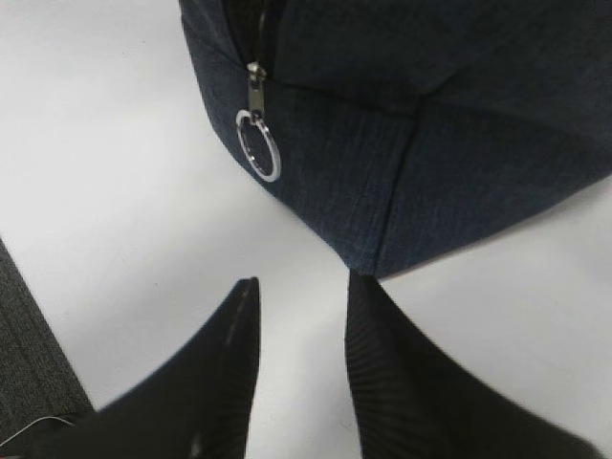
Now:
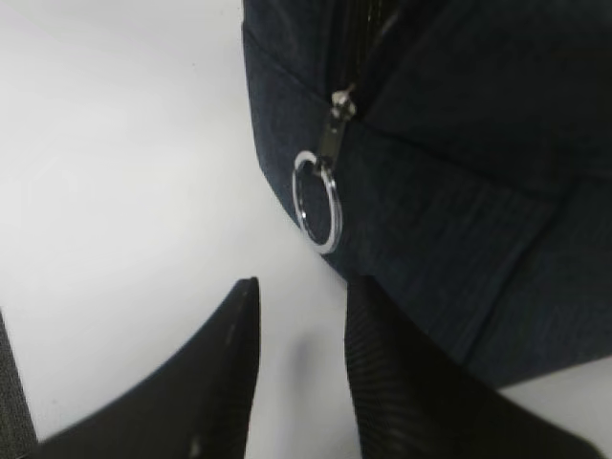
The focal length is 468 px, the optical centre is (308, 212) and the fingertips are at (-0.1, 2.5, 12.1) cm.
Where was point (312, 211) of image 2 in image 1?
[258, 153]
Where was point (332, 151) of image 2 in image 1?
[259, 105]
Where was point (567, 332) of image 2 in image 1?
[450, 217]
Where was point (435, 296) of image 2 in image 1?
[348, 199]
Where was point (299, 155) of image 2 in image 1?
[238, 114]
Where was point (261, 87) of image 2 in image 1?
[200, 63]
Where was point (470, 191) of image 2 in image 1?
[355, 118]
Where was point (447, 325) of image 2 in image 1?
[360, 220]
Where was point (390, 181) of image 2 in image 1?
[302, 119]
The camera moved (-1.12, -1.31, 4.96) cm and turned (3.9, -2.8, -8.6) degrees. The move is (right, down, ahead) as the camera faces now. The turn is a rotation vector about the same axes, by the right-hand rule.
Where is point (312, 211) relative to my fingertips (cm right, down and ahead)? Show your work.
In image 1: (258, 153)
Lens distortion: small
Without the rotation = (258, 153) rotated by (-3.9, 2.8, 8.6) degrees = (288, 180)
Shift in y = 180 - 211 = -31 px
Pixels from centre = 180 - 212 = -32 px
Depth = (focal length * move down - pixels from centre * move ahead) / shift = (468 * (-1.31) - (-32) * 4.96) / (-31) = (-613.08 - (-158.72)) / (-31) = -454.36 / (-31) = 14.7 cm
Right of the camera = (x - centre x) * depth / focal length = (312 - 308) * 14.7 / 468 = 0.1 cm
Down from the camera = (y - centre y) * depth / focal length = (211 - 212) * 14.7 / 468 = 0.0 cm
From the fingertips = (right, down, depth) - fingertips = (0.1, 0.0, 14.7) - (-0.1, 2.5, 12.1) = (0.2, -2.5, 2.6) cm
Would the fingertips close on that exact spot? no
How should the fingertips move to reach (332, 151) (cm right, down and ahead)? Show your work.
In image 1: (259, 105)
Lens distortion: small
Without the rotation = (259, 105) rotated by (-3.9, 2.8, 8.6) degrees = (296, 134)
Shift in x = 296 - 332 = -36 px
Pixels from centre = 296 - 308 = -12 px
Depth = (focal length * move right - pixels from centre * move ahead) / shift = (468 * (-1.12) - (-12) * 4.96) / (-36) = (-524.16 - (-59.52)) / (-36) = -464.64 / (-36) = 12.9 cm
Right of the camera = (x - centre x) * depth / focal length = (332 - 308) * 12.9 / 468 = 0.7 cm
Down from the camera = (y - centre y) * depth / focal length = (151 - 212) * 12.9 / 468 = -1.7 cm
From the fingertips = (right, down, depth) - fingertips = (0.7, -1.7, 12.9) - (-0.1, 2.5, 12.1) = (0.8, -4.2, 0.8) cm
Would the fingertips close on that exact spot? no
